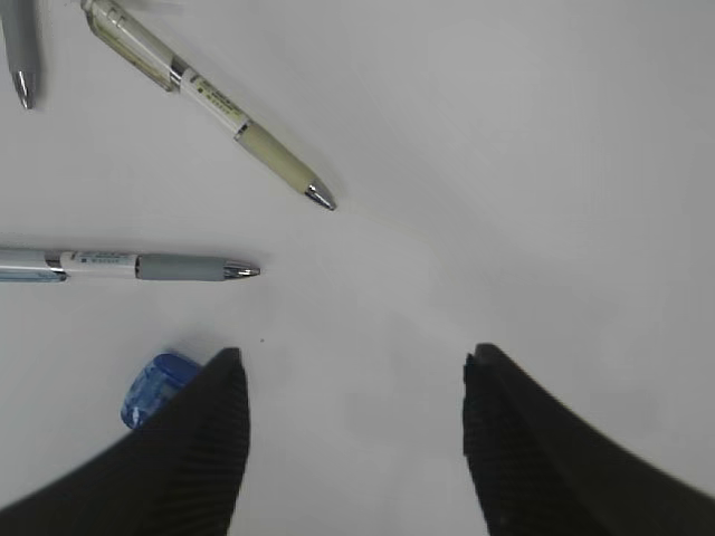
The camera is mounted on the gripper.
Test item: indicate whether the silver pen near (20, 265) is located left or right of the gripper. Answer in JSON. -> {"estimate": "left"}
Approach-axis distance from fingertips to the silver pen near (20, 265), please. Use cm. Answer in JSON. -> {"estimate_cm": 12.8}
